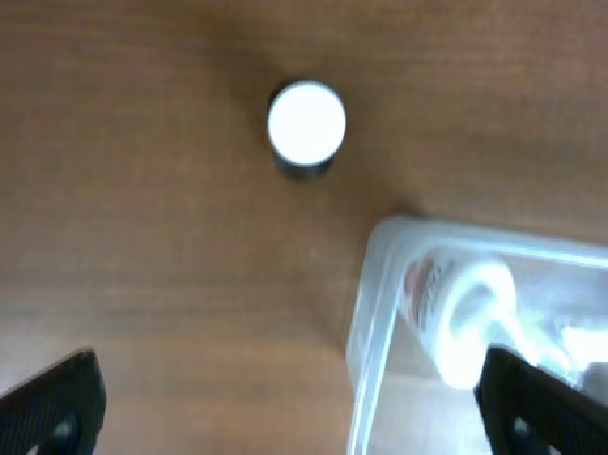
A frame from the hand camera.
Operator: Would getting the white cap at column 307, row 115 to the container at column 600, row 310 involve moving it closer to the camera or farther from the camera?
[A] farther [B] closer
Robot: A
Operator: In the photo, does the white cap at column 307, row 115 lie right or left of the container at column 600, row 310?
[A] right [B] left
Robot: B
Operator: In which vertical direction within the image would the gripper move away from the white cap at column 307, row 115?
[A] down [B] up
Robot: A
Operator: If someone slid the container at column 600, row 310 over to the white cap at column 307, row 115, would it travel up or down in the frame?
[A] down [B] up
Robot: B
